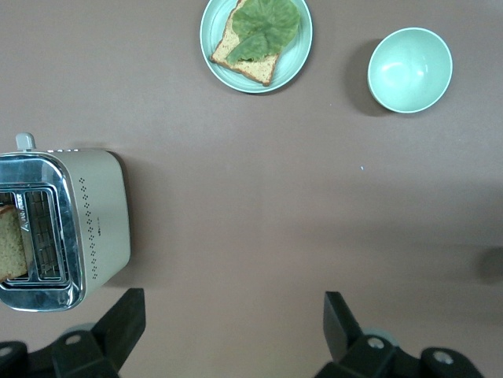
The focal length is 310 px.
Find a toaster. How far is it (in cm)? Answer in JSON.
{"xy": [67, 193], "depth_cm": 44.8}
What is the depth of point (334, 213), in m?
0.597
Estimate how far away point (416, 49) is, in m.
0.519
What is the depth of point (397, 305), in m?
0.618
